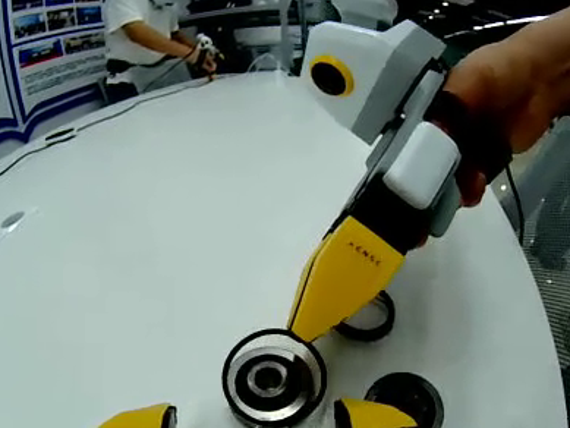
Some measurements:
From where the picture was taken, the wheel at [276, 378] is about 5 in away.
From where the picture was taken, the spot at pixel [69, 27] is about 65 in away.
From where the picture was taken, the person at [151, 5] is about 45 in away.
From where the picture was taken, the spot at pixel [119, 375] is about 6 in away.
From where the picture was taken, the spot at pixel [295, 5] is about 95 in away.
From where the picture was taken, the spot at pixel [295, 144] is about 18 in away.
